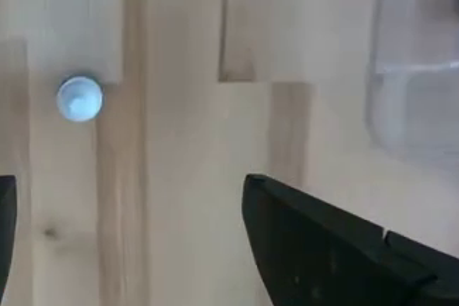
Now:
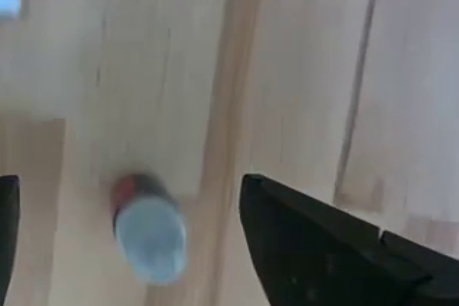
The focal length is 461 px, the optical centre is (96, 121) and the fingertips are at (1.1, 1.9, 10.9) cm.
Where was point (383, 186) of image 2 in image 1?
[253, 63]
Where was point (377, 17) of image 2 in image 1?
out of view
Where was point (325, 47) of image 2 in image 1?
out of view
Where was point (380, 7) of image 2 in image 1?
out of view
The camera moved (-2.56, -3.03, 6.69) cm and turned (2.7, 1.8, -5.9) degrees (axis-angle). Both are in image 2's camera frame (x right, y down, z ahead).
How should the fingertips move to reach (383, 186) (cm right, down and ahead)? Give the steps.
Same point in image 1: (253, 63)
Lens distortion: small
Corrected for the turn = (253, 63) rotated by (-2.7, -1.8, 5.9) degrees = (240, 101)
Disparity in x = 240 - 383 = -143 px
Pixels from centre = 240 - 96 = 144 px
Depth = (focal length * move right - pixels from centre * move ahead) / disparity = (461 * (-2.56) - 144 * 6.69) / (-143) = (-1180.16 - 963.36) / (-143) = -2143.52 / (-143) = 15.0 cm
Right of the camera ~ 9.5 cm
Down from the camera ~ 2.2 cm
From the fingertips = (right, down, depth) - fingertips = (9.5, 2.2, 15.0) - (1.1, 1.9, 10.9) = (8.4, 0.3, 4.1) cm
If I closed now, would that point be between the fingertips? no
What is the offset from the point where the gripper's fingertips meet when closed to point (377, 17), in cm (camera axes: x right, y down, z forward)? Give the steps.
Same point in image 1: out of view, so can't triangulate
Estimated depth ~ 13.9 cm
Right of the camera = (x - centre x) * depth / focal length = (377 - 96) * 13.9 / 461 = 8.5 cm
Down from the camera = (y - centre y) * depth / focal length = (17 - 121) * 13.9 / 461 = -3.1 cm
From the fingertips = (right, down, depth) - fingertips = (8.5, -3.1, 13.9) - (1.1, 1.9, 10.9) = (7.4, -5.0, 3.0) cm
If I closed now, would that point be between the fingertips? no
